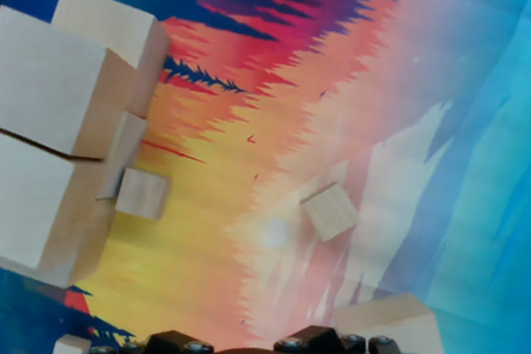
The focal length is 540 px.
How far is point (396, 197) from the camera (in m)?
0.39
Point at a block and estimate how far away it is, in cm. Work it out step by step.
Position in the image: (53, 87)
Opposite edges: (30, 140), (72, 35)
Size in pixels = √((72 − 30)² + (140 − 35)²) = 113 px
Real size ≈ 5.8 cm
Distance from the camera = focal length × real size ÷ size in pixels = 540 × 5.8 ÷ 113 = 27.7 cm
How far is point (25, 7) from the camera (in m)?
0.39
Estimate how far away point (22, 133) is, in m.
0.28
